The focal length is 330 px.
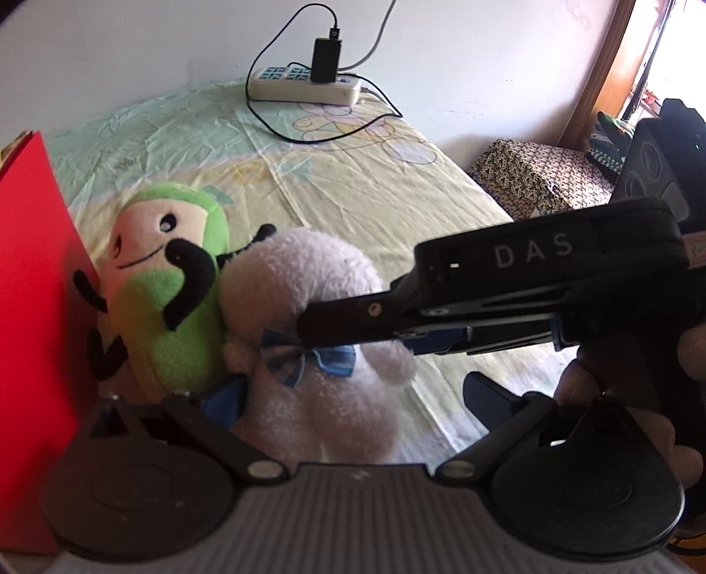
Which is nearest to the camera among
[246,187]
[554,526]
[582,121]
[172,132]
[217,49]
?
[554,526]

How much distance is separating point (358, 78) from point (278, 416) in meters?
0.482

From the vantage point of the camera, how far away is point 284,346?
12.6cm

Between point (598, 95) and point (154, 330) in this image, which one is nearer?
point (154, 330)

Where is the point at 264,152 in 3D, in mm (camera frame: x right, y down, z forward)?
(-105, -150, 316)

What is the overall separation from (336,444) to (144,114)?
20.69 inches

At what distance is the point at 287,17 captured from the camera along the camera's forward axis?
1.331 feet

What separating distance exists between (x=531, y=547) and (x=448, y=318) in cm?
6.9

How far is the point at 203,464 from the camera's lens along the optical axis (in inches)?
2.21

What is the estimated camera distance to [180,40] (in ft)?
1.151

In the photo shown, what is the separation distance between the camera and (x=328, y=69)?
37.4 cm

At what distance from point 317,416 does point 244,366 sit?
3.6 cm

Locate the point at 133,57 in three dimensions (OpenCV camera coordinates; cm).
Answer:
(-37.4, -38.3, 32.5)

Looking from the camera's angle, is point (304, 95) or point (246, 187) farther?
point (304, 95)

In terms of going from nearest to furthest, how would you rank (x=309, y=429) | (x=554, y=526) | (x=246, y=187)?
(x=554, y=526) → (x=309, y=429) → (x=246, y=187)

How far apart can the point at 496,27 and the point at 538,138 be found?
19.77 inches

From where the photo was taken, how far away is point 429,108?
2.294 ft

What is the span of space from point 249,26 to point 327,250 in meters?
0.530

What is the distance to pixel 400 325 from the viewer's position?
0.353 ft

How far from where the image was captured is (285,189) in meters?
0.280

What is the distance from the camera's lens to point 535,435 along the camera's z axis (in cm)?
7.2

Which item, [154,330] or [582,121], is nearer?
[154,330]

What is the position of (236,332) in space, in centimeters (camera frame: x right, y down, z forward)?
(-5.4, 1.7, 13.2)
